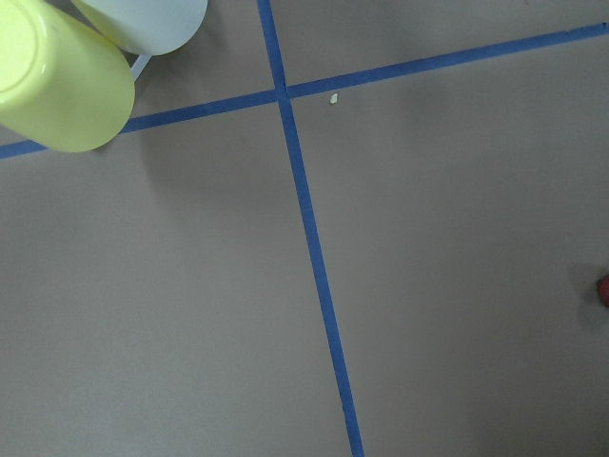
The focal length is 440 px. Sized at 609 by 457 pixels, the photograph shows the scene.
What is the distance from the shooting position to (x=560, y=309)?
362 millimetres

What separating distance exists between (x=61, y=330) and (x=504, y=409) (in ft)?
1.197

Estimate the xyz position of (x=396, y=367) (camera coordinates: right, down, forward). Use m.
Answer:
(0.074, 0.111, 0.360)

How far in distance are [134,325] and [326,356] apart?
155mm

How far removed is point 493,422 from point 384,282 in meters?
0.149

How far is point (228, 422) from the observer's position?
358mm

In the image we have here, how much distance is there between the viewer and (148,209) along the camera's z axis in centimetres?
34.6

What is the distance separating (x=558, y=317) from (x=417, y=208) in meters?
0.148

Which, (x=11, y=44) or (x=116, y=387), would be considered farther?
(x=116, y=387)

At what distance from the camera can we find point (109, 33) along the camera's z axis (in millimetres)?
239

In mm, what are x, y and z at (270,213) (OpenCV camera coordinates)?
(-27, -14, 350)

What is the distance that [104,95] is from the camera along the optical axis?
0.773 ft

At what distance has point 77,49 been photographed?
0.679 feet

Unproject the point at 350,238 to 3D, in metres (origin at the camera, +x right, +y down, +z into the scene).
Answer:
(0.036, 0.006, 0.353)

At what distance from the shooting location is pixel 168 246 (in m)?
0.348

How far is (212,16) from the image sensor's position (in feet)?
1.115

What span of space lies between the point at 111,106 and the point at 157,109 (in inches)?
3.91

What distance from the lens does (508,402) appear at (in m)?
0.365

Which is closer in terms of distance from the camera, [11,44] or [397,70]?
[11,44]

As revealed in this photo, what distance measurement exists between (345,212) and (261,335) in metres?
0.119
